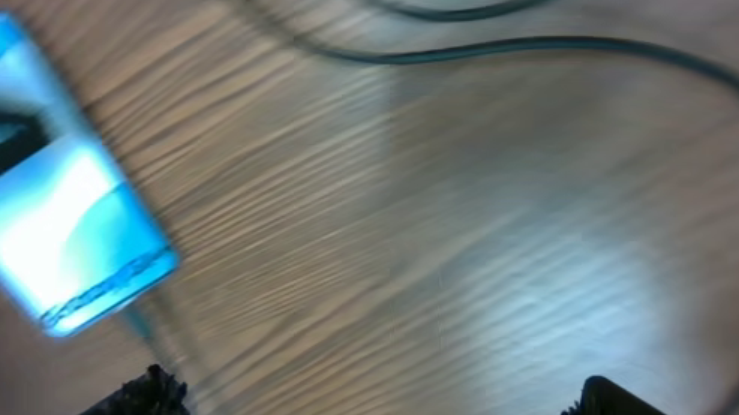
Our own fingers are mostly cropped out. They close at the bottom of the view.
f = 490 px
Operator question: is the phone at pixel 54,225 on the right of the gripper?
no
What's the approach distance from the fingertips to the phone at pixel 54,225?
6.6 in more.
